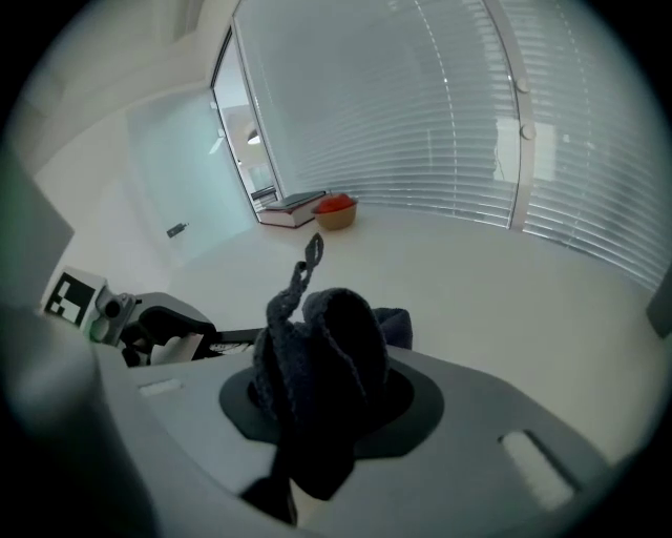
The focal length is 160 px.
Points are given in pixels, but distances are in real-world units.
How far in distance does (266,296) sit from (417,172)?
1.497 ft

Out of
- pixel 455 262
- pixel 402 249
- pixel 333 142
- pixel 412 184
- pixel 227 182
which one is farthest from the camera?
pixel 227 182

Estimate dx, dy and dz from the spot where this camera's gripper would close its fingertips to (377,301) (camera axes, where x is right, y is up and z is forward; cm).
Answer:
(5.4, 1.0, 7.2)

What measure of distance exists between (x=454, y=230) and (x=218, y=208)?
188.2cm

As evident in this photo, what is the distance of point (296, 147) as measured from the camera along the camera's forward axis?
627mm

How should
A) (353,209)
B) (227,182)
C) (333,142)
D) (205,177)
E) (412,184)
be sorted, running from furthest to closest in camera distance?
(227,182) > (205,177) > (333,142) > (412,184) > (353,209)

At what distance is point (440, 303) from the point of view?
0.508 ft

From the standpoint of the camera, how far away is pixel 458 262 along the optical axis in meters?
0.202

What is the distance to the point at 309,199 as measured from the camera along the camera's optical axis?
46.0 cm

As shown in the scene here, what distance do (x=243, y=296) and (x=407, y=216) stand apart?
0.408 m

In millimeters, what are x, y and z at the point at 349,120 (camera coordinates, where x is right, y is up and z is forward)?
(39, 453, 396)

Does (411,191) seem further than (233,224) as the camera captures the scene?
No

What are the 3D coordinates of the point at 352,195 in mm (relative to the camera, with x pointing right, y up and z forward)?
(59, 259, 570)

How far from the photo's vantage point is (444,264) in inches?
8.13

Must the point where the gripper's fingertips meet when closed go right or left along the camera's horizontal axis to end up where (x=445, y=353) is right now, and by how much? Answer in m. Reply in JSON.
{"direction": "right", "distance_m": 0.101}

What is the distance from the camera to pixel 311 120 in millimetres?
485

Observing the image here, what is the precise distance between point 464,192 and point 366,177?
11.75 inches

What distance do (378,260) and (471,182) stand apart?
1.015 feet

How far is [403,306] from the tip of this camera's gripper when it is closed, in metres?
0.100

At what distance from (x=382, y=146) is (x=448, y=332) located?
1.576 feet

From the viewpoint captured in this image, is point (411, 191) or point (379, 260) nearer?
point (379, 260)

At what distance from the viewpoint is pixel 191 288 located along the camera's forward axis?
0.988 ft

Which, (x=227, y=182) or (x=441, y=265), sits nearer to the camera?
(x=441, y=265)

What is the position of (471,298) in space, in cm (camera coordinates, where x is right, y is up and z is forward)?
(15.4, -3.9, 14.6)

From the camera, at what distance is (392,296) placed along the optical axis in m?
0.179

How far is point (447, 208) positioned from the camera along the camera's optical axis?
0.353 m

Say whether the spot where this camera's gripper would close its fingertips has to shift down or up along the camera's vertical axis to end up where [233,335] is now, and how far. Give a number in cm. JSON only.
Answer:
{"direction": "down", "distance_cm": 3.1}
